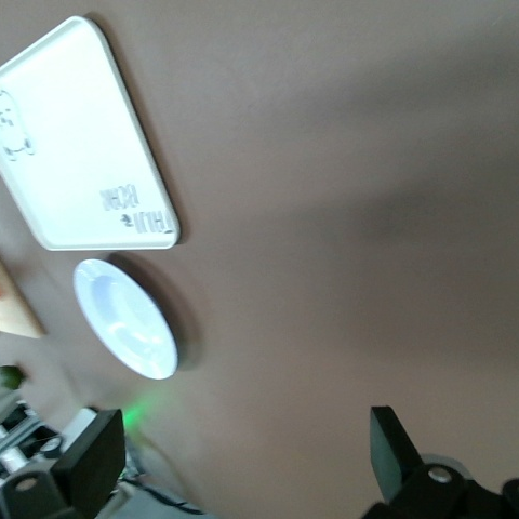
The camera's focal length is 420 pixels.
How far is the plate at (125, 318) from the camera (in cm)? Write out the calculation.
Actual span ≈ 22.0 cm
Edges: (79, 263), (172, 374)
Apparent span = sqrt((172 - 79)^2 + (374 - 263)^2) = 145 px
Depth = focal length * actual span / apparent span = 420 * 22.0 / 145 = 63.7 cm
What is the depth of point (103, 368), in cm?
88.0
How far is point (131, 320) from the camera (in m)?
0.684
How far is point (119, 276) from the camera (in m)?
0.584
